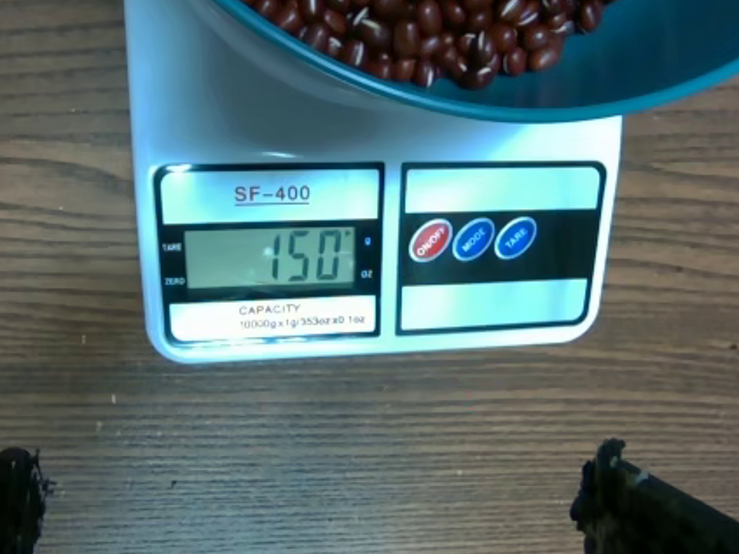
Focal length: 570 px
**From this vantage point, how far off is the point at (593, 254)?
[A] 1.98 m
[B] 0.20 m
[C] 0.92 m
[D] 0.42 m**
B

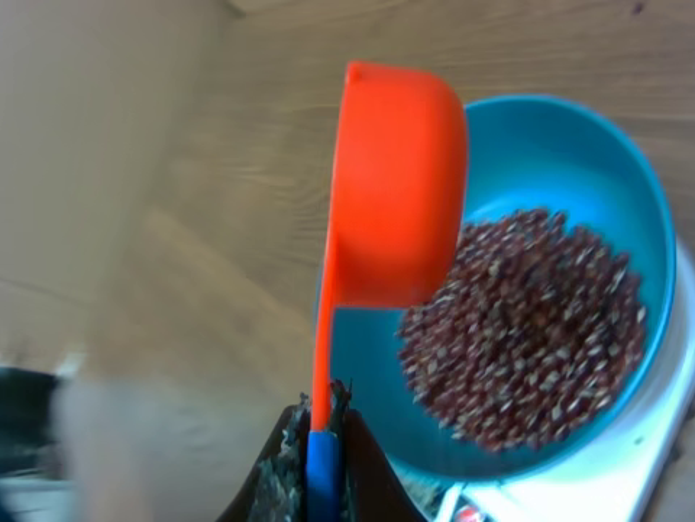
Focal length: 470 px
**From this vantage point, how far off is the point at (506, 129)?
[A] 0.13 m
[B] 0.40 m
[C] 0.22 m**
C

